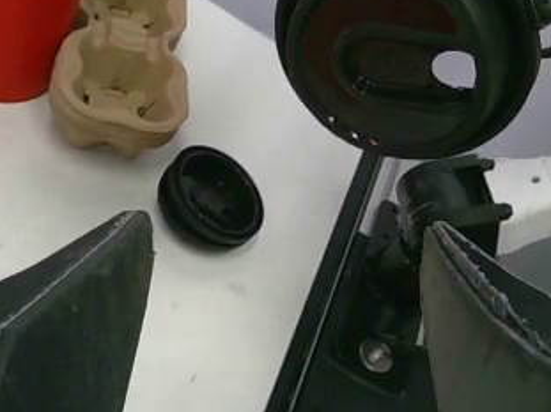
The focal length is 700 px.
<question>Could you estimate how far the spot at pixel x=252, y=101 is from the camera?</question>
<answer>about 710 mm</answer>
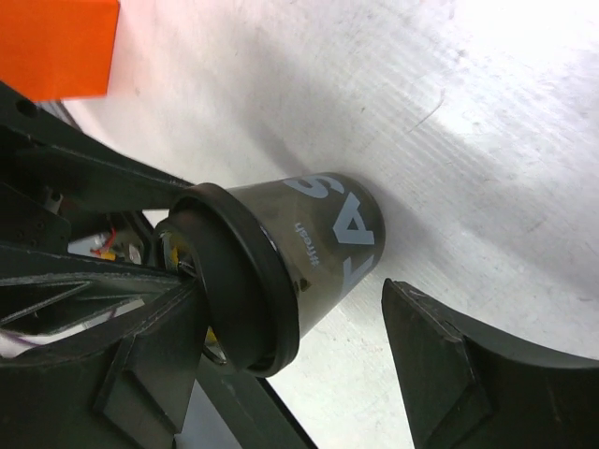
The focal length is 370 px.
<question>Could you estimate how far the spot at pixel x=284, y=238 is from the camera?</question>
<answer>about 145 mm</answer>
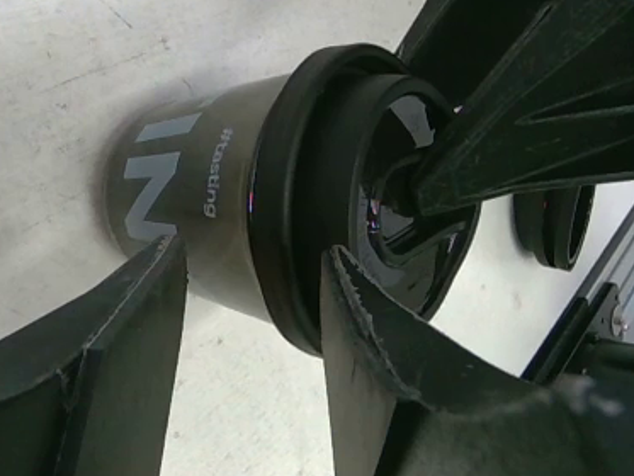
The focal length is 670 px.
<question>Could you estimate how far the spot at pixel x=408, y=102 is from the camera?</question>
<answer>about 178 mm</answer>
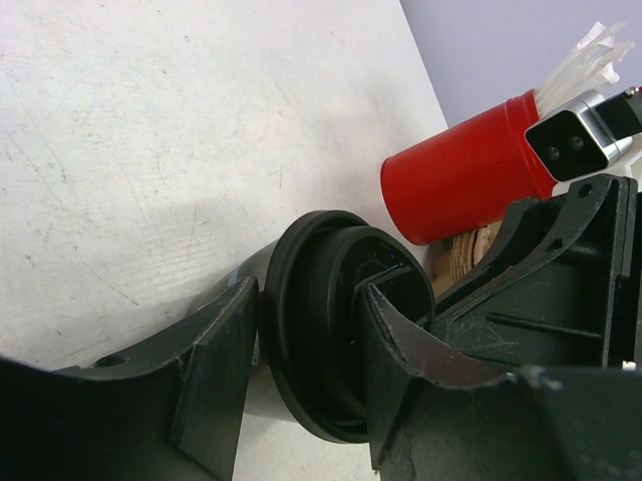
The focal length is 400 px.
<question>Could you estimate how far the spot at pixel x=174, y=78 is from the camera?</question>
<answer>about 239 mm</answer>
